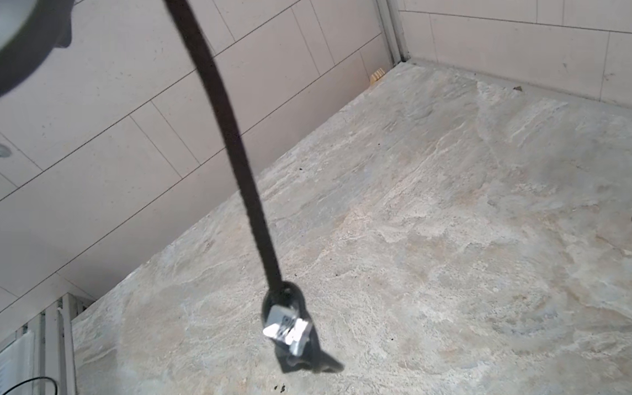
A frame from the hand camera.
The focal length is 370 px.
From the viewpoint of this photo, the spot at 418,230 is 433 millimeters away.
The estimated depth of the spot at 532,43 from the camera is 519 millimeters.
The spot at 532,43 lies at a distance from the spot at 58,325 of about 811 millimeters.
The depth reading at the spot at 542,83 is 535 millimeters.
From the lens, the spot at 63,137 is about 589 millimeters away.
